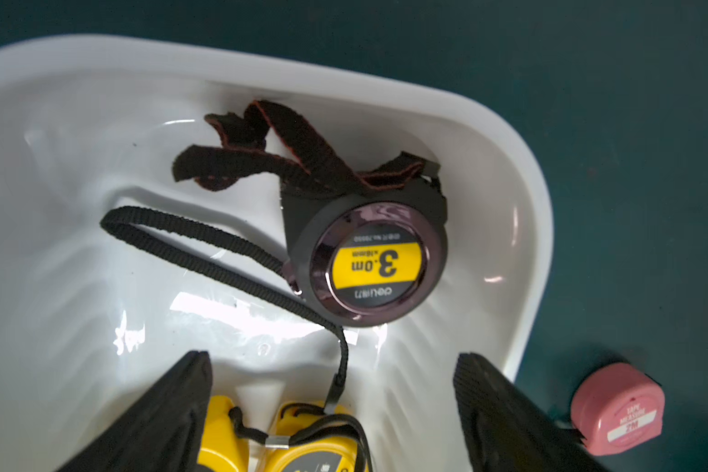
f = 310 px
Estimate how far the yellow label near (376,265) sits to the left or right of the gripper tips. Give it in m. 0.015 m to the right
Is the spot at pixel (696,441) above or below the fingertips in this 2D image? below
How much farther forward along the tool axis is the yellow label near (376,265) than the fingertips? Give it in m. 0.027 m
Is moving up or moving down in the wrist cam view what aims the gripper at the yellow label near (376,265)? up
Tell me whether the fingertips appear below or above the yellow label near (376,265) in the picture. below
